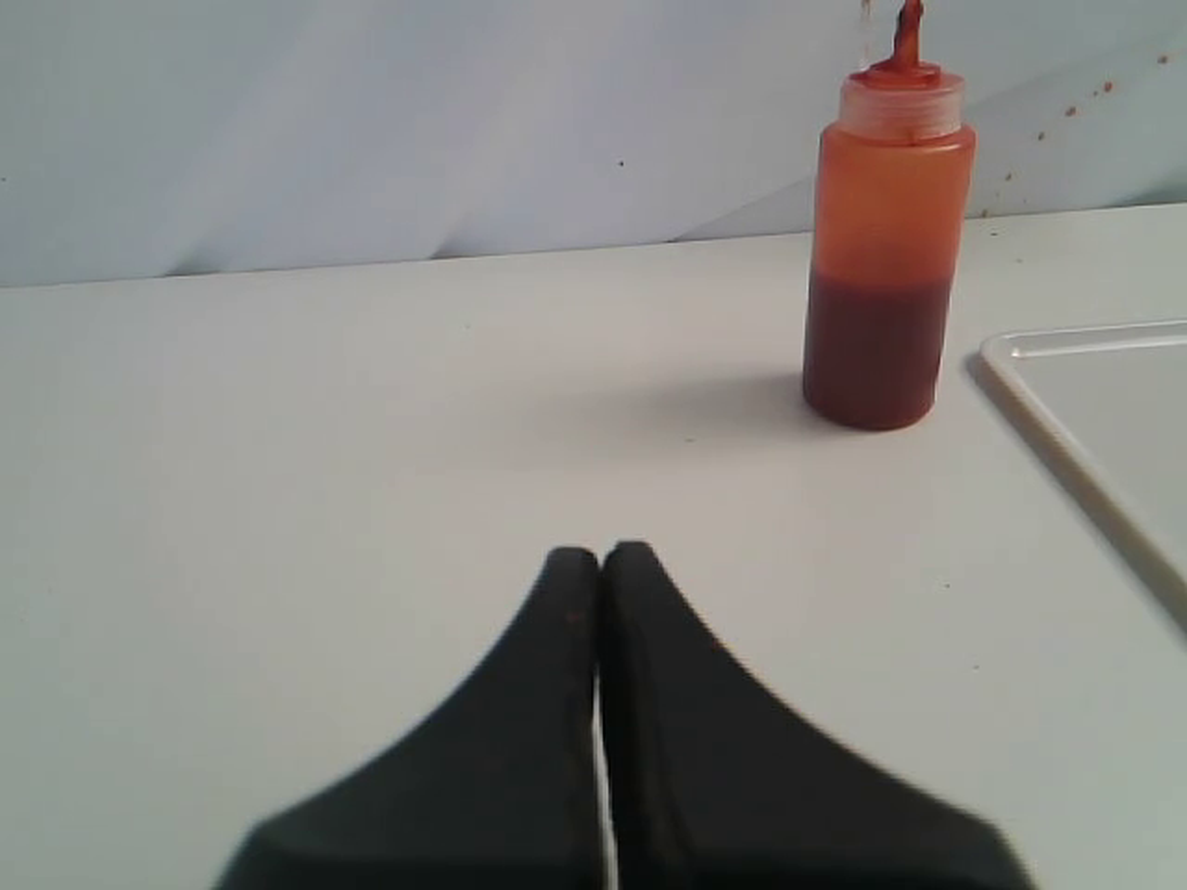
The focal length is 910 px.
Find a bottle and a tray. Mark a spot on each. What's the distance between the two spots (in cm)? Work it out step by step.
Bottle: pixel (887, 241), depth ≈ 41.7 cm
Tray: pixel (1093, 399), depth ≈ 47.0 cm
Offset in the image plane ≈ 14.1 cm
Depth offset = 47.0 - 41.7 = 5.3 cm
Total distance = √(offset in the image plane² + depth offset²) = √(14.1² + 5.3²) = 15.1 cm
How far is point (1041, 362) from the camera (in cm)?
50.6
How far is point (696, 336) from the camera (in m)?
0.556
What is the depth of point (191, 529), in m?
0.422
